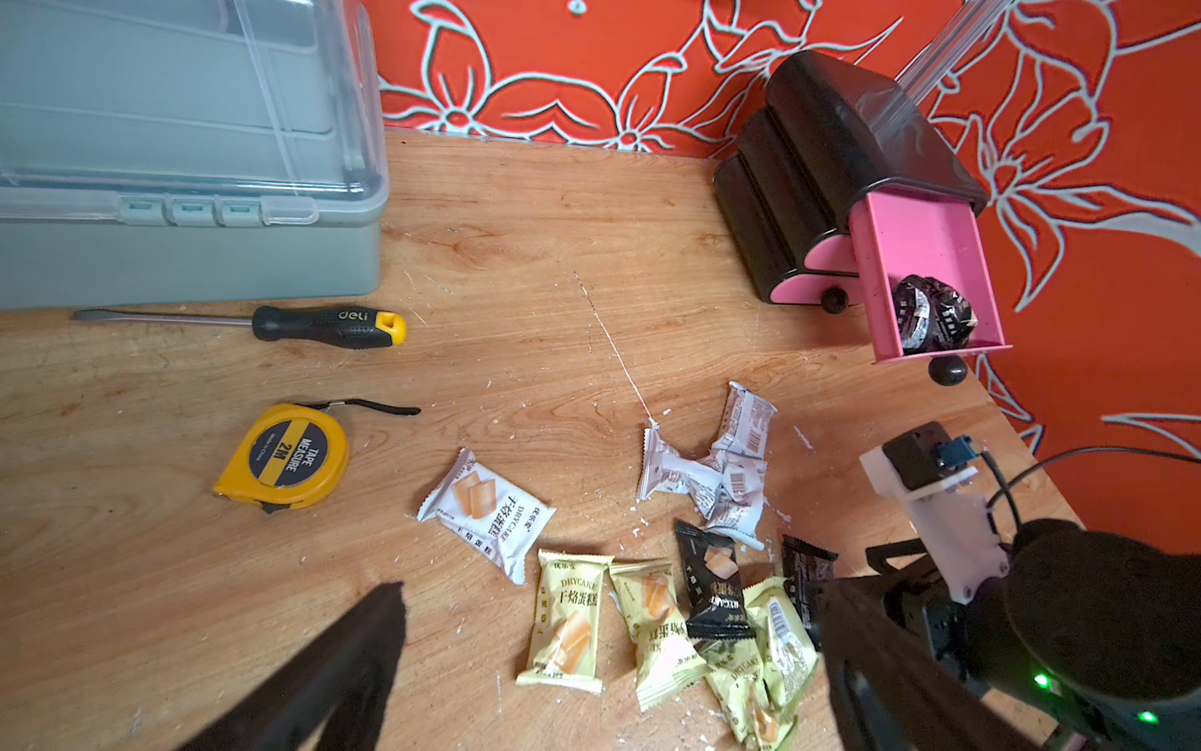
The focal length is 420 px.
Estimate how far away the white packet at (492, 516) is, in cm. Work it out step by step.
Physical size ≈ 7.7 cm
Opposite edges: (440, 482), (533, 543)
Size in the image = sqrt((533 - 440)^2 + (543 - 482)^2) = 111 px
Distance from the camera = focal length * physical size / size in the image = 420 * 7.7 / 111 = 29.1 cm
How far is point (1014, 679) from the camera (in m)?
0.215
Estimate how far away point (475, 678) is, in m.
0.260
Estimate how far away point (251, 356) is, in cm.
30.2
